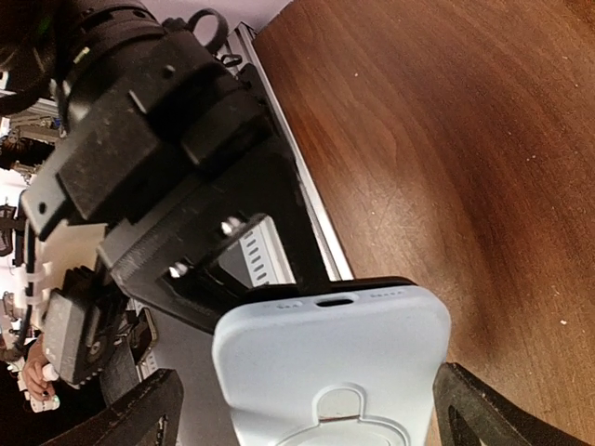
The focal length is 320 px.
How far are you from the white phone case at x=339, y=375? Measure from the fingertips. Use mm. I'd put it at 13 millimeters.
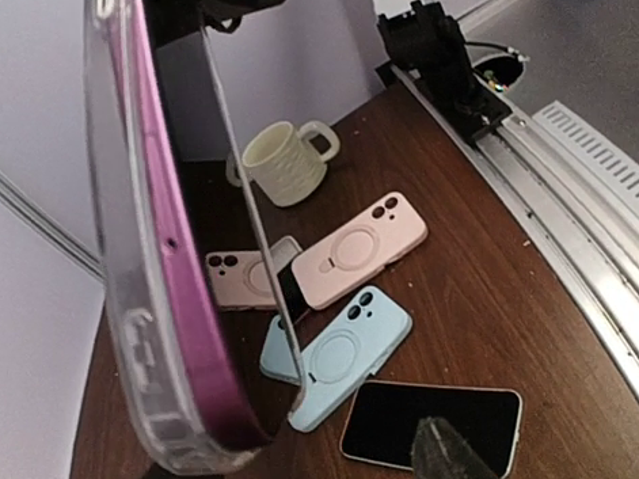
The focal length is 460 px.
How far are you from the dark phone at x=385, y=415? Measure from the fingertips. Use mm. I'd put it at 288 millimeters.
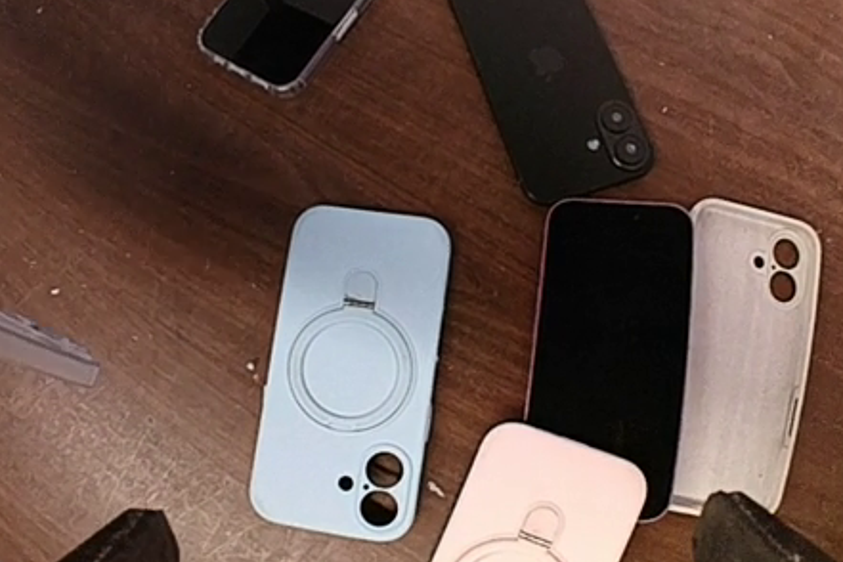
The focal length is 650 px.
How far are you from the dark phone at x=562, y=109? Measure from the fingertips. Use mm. I'd put it at 260 millimeters.
